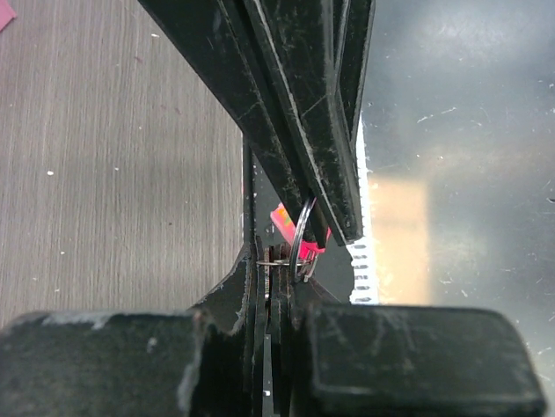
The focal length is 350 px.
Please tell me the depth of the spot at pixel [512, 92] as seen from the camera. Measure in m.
I'd estimate 0.438 m.
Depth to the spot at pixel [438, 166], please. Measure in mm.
Roughly 402 mm.
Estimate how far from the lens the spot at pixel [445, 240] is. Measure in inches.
It's roughly 15.2 in from the lens.
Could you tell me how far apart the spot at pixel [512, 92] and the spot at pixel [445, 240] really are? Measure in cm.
Roughly 22.2 cm.
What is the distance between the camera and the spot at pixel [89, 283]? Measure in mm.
Close to 322 mm.
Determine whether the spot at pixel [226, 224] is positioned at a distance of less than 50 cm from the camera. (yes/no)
yes
